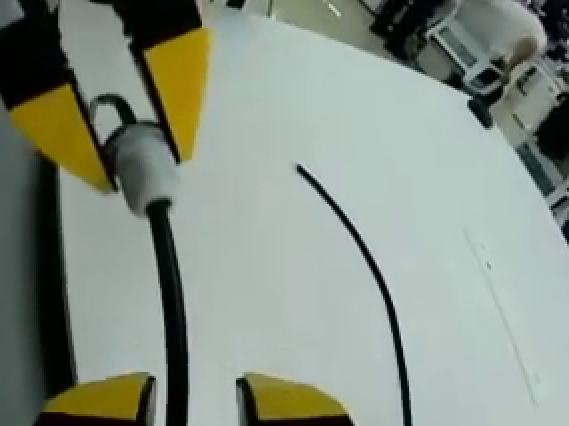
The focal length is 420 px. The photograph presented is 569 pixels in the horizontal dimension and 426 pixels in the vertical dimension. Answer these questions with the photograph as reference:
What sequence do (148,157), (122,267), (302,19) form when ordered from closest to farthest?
1. (148,157)
2. (122,267)
3. (302,19)

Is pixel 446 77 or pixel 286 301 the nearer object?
pixel 286 301

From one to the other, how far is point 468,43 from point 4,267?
10.378 feet

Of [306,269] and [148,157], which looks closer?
[148,157]

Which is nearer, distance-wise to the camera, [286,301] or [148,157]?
[148,157]

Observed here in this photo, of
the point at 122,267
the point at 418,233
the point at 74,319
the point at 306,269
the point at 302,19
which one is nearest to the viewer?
the point at 74,319

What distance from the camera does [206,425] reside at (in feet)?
0.870

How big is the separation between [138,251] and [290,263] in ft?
0.476

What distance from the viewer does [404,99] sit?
0.820 metres

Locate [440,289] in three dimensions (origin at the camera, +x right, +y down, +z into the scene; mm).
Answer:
(201, 96, 508)

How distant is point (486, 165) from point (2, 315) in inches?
37.01

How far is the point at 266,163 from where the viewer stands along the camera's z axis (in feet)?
1.515

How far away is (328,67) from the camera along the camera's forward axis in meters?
0.708

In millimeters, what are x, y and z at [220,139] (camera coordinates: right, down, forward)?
(-68, -79, 443)

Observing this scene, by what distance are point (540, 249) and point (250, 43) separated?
2.408ft

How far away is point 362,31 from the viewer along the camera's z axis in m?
3.677

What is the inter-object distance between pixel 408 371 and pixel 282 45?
0.529m

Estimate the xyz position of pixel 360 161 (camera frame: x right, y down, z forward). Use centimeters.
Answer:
(10.6, -7.0, 57.2)

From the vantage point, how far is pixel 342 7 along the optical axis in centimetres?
387.7

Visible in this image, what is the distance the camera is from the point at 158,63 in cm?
11.1

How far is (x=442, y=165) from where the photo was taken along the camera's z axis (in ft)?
2.393

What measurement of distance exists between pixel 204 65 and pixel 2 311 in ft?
0.737

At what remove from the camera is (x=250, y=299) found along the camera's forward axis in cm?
34.8
